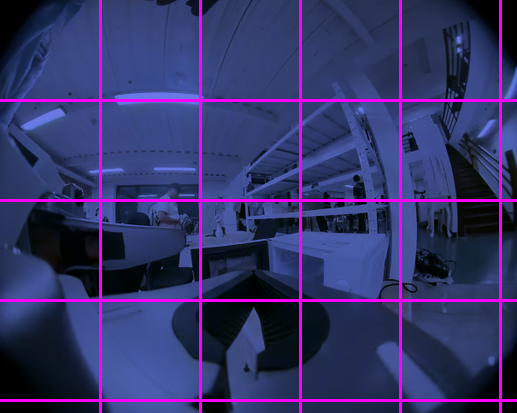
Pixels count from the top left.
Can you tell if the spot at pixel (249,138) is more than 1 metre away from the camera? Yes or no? yes
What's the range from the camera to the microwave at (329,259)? The depth is 0.32 metres.
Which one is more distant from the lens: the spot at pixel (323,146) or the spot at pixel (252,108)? The spot at pixel (252,108) is further.
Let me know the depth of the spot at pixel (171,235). Close to 0.09 metres.
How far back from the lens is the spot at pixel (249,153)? The camera is 3.34 metres from the spot at pixel (249,153).
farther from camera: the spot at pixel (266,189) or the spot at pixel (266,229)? The spot at pixel (266,189).
